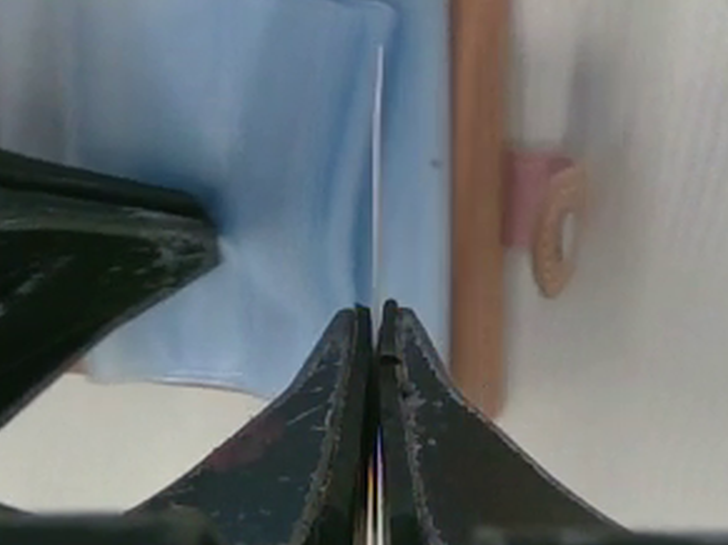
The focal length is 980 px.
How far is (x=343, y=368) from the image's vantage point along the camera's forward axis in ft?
0.378

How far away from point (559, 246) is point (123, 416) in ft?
0.406

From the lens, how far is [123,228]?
20.2 centimetres

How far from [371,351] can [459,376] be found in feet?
0.307

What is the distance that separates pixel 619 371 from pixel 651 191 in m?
0.039

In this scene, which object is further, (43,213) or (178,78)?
(178,78)

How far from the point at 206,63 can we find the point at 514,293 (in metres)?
0.084

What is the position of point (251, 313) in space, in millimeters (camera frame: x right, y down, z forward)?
(-26, 9, 227)

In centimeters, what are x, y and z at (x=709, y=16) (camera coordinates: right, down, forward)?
(6.6, -4.9, 18.2)

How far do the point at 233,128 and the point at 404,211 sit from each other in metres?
0.043

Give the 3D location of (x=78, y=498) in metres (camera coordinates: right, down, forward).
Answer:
(-0.076, 0.060, 0.271)

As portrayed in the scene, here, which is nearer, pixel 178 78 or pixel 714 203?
pixel 714 203

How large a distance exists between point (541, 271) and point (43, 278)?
0.101 m

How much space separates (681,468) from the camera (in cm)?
20.7

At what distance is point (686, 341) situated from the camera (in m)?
0.199

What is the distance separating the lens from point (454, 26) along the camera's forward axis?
0.644 ft

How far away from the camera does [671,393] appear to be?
0.666ft

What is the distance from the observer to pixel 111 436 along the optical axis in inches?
10.28

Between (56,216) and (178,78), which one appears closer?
(56,216)

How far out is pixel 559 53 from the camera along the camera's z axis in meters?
0.194

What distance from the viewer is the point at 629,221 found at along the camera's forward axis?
0.197 m
